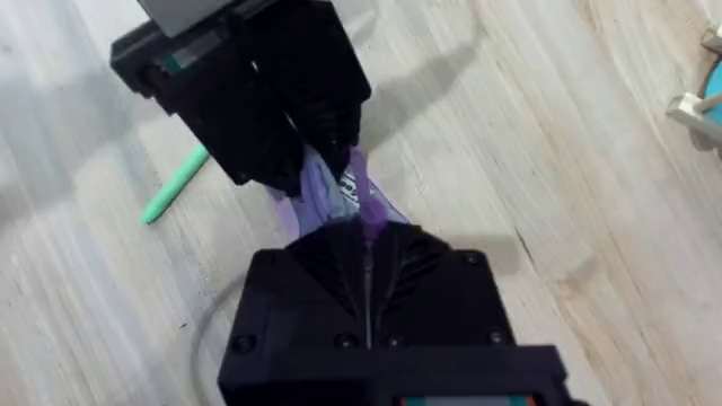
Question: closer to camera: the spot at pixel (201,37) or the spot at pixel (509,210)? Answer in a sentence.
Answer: In the depth comparison of the spot at pixel (201,37) and the spot at pixel (509,210), the closer one is the spot at pixel (201,37).

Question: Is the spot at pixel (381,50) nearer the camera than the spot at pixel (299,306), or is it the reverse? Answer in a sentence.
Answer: Of the spot at pixel (299,306) and the spot at pixel (381,50), the one nearer the lens is the spot at pixel (299,306).

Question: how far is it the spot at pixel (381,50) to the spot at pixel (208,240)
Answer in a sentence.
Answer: The actual distance between the spot at pixel (381,50) and the spot at pixel (208,240) is close to 203 mm.

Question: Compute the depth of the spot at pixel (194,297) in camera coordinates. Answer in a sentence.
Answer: From the viewpoint of this photo, the spot at pixel (194,297) is 312 mm away.

